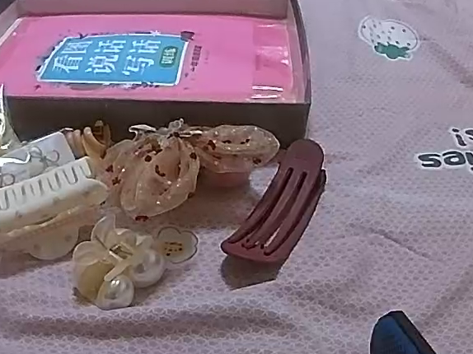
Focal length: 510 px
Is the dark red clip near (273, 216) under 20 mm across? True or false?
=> False
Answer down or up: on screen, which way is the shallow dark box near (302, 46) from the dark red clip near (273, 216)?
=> Up
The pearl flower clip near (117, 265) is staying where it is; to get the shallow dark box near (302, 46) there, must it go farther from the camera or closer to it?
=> Closer
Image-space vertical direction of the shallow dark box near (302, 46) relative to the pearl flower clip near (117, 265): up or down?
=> Up
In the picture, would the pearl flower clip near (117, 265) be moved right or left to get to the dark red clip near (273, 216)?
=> Right
